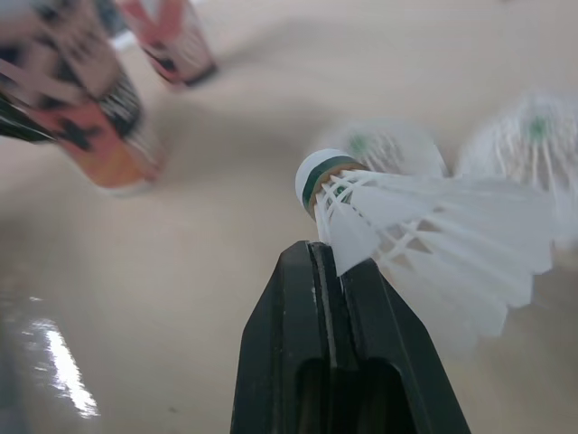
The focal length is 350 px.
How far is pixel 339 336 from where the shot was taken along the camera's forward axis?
0.198 ft

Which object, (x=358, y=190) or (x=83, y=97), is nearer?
(x=358, y=190)

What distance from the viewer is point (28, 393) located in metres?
0.157

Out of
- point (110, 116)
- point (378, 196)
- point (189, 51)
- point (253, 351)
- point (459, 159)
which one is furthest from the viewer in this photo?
point (189, 51)

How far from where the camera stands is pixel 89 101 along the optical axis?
20.7 centimetres

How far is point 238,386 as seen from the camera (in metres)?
0.057

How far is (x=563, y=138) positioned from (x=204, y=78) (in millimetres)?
294

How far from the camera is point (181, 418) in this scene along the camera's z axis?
0.412 feet

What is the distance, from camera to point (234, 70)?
1.088 feet

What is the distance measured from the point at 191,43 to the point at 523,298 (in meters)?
0.359

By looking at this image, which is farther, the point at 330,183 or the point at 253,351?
the point at 330,183

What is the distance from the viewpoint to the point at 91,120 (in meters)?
0.214

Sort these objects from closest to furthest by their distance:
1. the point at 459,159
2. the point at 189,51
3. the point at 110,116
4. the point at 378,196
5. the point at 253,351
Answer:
the point at 253,351
the point at 378,196
the point at 459,159
the point at 110,116
the point at 189,51

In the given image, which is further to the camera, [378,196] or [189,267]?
[189,267]

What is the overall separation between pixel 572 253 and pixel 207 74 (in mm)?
325

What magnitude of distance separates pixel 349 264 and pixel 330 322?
0.051 feet

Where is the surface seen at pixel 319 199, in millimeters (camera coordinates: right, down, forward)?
(10, -6, 110)

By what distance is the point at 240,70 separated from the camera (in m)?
0.328

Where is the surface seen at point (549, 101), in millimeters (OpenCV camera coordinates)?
(118, -53, 157)

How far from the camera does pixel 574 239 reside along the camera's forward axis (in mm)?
116

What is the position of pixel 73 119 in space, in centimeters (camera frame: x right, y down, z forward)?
(-12.7, -5.9, 20.9)
